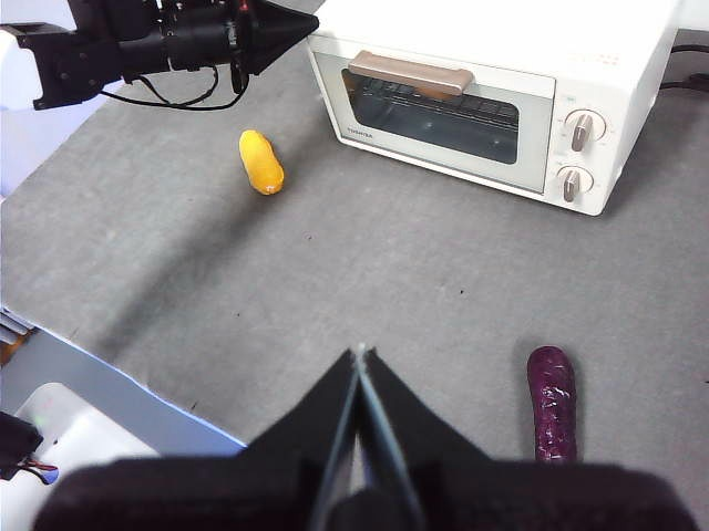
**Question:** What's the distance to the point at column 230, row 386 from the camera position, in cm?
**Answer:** It's roughly 57.0 cm from the lens.

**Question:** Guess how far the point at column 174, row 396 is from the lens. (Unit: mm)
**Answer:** 578 mm or so.

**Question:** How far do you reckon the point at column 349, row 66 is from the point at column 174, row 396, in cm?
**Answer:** My estimate is 42.2 cm.

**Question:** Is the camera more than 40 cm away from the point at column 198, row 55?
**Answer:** Yes

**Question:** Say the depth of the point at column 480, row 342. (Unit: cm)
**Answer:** It's 53.9 cm away.

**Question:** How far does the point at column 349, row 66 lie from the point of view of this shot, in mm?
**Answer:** Roughly 547 mm.

